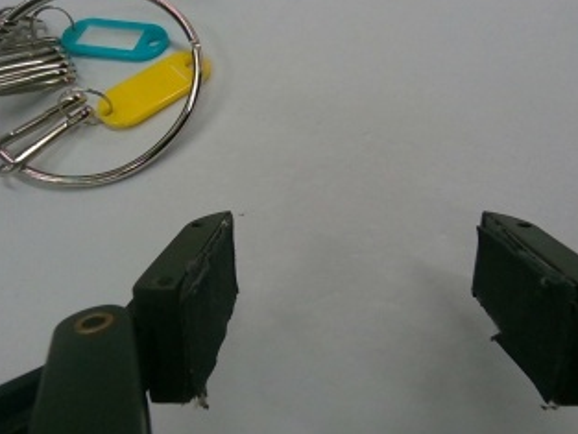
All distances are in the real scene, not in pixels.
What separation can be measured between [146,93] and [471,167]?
0.126 m

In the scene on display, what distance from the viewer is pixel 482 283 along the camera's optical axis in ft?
0.289

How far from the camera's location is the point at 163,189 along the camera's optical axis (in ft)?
0.471

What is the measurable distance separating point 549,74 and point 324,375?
141mm

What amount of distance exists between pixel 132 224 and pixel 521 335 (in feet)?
0.388

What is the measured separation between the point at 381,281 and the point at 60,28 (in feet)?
0.610

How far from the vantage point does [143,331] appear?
0.217ft

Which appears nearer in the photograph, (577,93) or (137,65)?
(577,93)

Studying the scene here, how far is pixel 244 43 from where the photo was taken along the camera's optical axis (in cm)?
17.5

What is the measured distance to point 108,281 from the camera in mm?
129

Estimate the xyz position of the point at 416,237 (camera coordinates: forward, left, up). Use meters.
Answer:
(0.124, -0.040, -0.006)

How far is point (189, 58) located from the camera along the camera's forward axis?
6.67 inches

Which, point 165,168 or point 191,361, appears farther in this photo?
point 165,168

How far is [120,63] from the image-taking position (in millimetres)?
176

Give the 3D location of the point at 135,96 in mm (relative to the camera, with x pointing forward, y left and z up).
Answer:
(161, 59, 47)

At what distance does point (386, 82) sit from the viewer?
0.510ft

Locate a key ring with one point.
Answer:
(82,93)

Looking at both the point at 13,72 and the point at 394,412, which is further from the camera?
the point at 13,72
